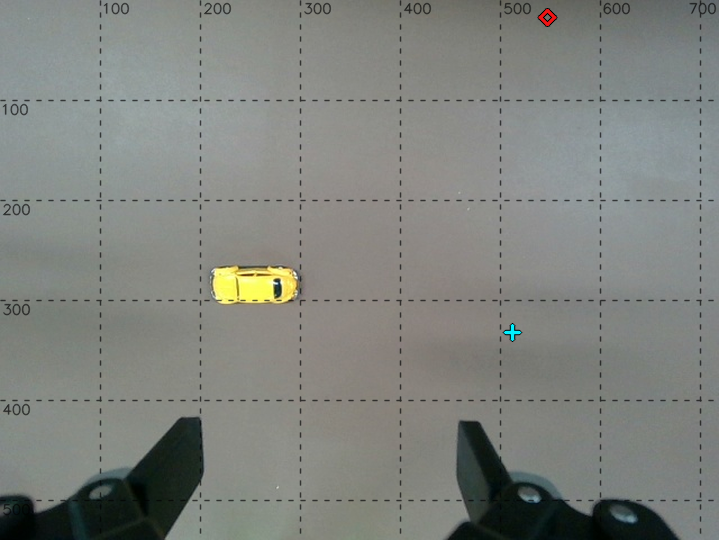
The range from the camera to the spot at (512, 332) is 0.574 metres.
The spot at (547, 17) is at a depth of 0.497 metres.
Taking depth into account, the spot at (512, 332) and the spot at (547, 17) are 0.382 metres apart.
